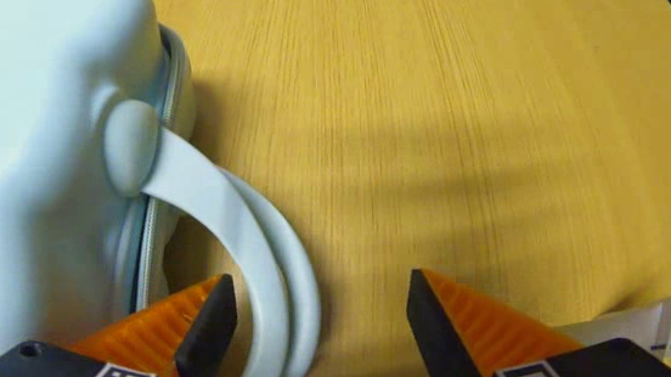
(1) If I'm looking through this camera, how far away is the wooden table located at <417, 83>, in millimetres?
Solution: about 303 mm
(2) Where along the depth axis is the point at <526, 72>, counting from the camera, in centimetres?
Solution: about 32.3 cm
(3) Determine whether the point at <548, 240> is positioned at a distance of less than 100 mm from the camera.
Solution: no
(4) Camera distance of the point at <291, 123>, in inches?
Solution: about 11.0 in
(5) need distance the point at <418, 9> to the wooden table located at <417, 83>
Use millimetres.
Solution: about 108 mm
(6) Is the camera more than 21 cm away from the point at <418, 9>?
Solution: yes
